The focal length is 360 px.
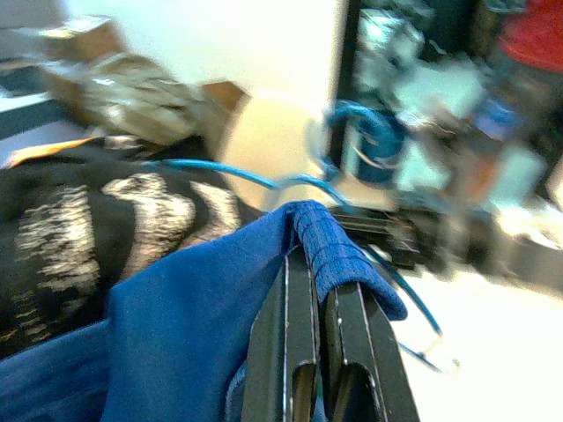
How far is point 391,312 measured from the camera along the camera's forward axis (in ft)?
0.274

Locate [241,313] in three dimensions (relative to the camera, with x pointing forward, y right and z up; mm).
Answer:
(108, -12, -31)

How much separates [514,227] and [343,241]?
0.734 ft

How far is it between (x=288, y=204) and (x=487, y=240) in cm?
20.6

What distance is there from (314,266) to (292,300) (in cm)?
1.1

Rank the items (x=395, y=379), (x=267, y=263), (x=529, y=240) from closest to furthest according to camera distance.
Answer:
(x=395, y=379) → (x=267, y=263) → (x=529, y=240)

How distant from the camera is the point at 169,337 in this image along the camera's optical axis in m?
0.122

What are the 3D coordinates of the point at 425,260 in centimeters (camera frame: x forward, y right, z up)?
(25.6, 10.4, -3.6)

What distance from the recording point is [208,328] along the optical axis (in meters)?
0.114

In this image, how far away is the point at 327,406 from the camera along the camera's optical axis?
70mm

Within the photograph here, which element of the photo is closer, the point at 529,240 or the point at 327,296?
the point at 327,296

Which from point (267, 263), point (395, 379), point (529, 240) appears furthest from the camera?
point (529, 240)

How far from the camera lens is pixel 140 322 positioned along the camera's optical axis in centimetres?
13.0

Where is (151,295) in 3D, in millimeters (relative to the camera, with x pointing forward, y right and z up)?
(132, -48, -31)

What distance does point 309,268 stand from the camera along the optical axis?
86mm

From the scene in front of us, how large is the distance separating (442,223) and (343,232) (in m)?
0.185

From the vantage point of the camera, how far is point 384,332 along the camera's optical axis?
0.072 metres

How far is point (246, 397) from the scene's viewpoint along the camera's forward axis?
0.063m

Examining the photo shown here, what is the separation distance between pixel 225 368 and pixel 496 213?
0.241 metres

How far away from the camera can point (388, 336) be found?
7.1 centimetres

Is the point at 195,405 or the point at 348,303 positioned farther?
the point at 195,405

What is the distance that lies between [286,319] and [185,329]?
60 millimetres

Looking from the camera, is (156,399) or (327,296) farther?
(156,399)
